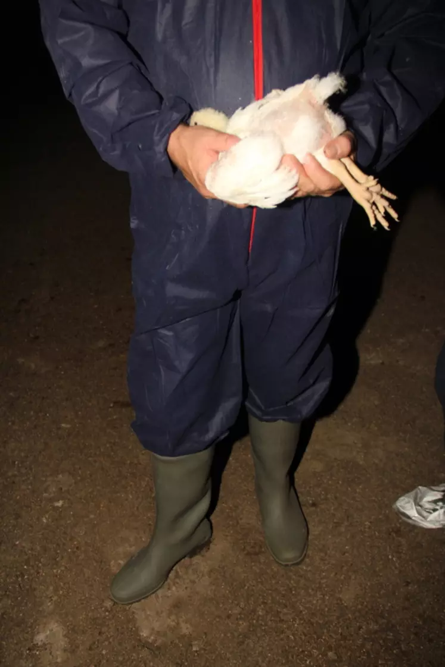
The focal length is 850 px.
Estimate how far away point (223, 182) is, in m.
1.14
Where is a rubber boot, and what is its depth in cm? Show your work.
Location: (170, 525)
Endpoints: (134, 601), (212, 447)
Size in pixels = √((212 − 134)² + (601 − 447)²) = 173 px
Actual size ≈ 34.0 cm
Distance from the camera = focal length × actual size / size in pixels = 850 × 34.0 / 173 = 167.1 cm
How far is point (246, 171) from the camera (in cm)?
113.4
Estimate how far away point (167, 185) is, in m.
1.28
